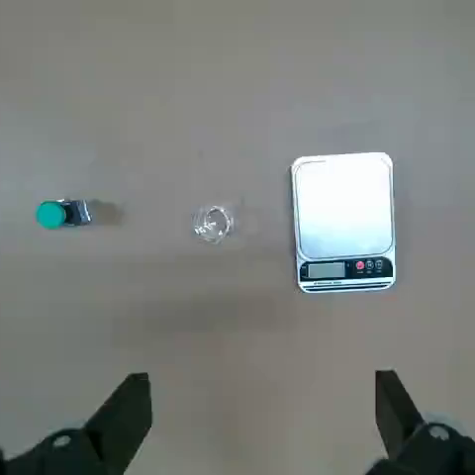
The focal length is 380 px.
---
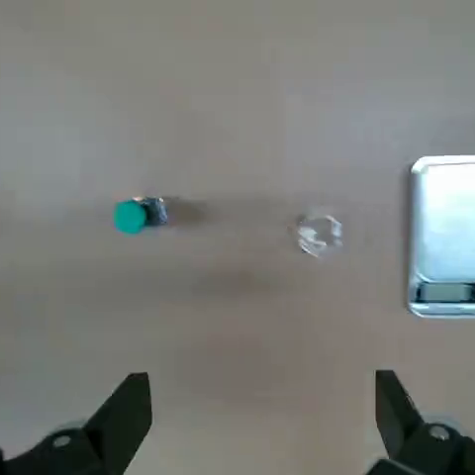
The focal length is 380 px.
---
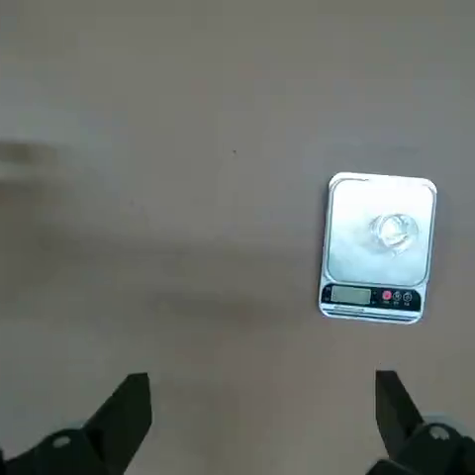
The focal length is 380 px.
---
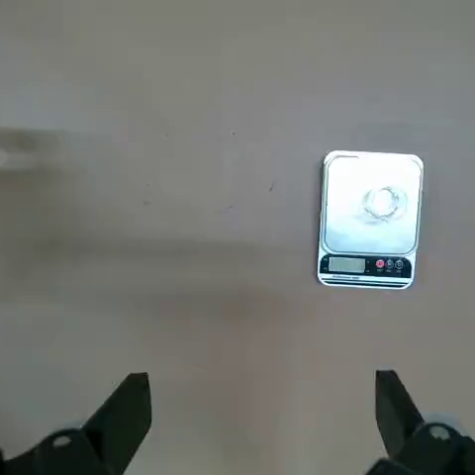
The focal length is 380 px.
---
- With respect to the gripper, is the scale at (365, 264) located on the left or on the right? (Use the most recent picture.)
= right
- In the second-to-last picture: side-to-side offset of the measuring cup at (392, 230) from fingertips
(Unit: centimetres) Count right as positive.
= +14.9
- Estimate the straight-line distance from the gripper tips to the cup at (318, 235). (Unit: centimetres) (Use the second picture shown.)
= 35.5
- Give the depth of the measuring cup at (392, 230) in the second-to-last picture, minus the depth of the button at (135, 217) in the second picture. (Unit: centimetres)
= 8.3
